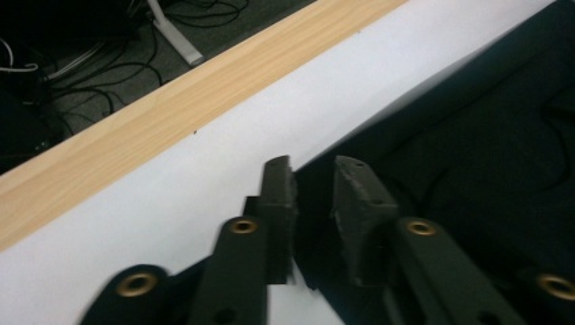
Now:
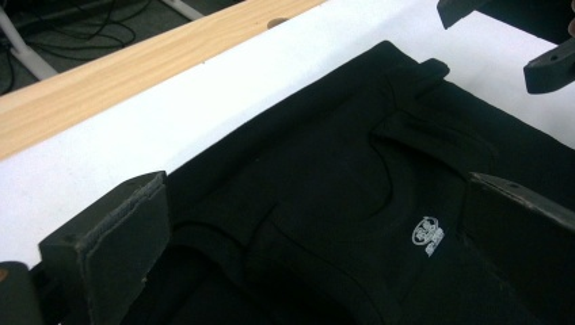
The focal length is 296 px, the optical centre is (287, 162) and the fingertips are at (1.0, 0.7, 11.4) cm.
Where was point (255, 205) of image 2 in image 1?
[428, 167]
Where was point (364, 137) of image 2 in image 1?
[536, 111]
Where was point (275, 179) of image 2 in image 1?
[445, 146]
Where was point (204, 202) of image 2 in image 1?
[386, 161]
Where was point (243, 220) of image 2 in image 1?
[418, 178]
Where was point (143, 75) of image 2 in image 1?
[301, 44]
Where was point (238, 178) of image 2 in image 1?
[413, 142]
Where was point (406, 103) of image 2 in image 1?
out of view
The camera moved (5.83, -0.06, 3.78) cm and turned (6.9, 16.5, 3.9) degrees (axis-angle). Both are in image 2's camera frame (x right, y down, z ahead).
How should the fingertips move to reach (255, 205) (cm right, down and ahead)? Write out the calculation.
In image 1: (428, 167)
Lens distortion: small
Corrected for the turn = (428, 167) rotated by (-6.9, -16.5, -3.9) degrees = (336, 195)
Shift in x = 336 - 255 = 81 px
Pixels from centre = 336 - 287 = 49 px
Depth = (focal length * move right - pixels from centre * move ahead) / shift = (296 * 5.83 - 49 * 3.78) / 81 = (1725.68 - 185.22) / 81 = 1540.46 / 81 = 19.0 cm
Right of the camera = (x - centre x) * depth / focal length = (255 - 287) * 19.0 / 296 = -2.1 cm
Down from the camera = (y - centre y) * depth / focal length = (205 - 162) * 19.0 / 296 = 2.8 cm
Offset = (right, down, depth) - fingertips = (-2.1, 2.8, 19.0) - (1.0, 0.7, 11.4) = (-3.1, 2.1, 7.6) cm
Between the fingers? no
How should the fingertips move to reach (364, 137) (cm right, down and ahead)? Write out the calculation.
In image 1: (536, 111)
Lens distortion: small
Corrected for the turn = (536, 111) rotated by (-6.9, -16.5, -3.9) degrees = (412, 141)
Shift in x = 412 - 364 = 48 px
Pixels from centre = 412 - 287 = 125 px
Depth = (focal length * move right - pixels from centre * move ahead) / shift = (296 * 5.83 - 125 * 3.78) / 48 = (1725.68 - 472.5) / 48 = 1253.18 / 48 = 26.1 cm
Right of the camera = (x - centre x) * depth / focal length = (364 - 287) * 26.1 / 296 = 6.8 cm
Down from the camera = (y - centre y) * depth / focal length = (137 - 162) * 26.1 / 296 = -2.2 cm
Offset = (right, down, depth) - fingertips = (6.8, -2.2, 26.1) - (1.0, 0.7, 11.4) = (5.8, -2.9, 14.7) cm
Between the fingers? no
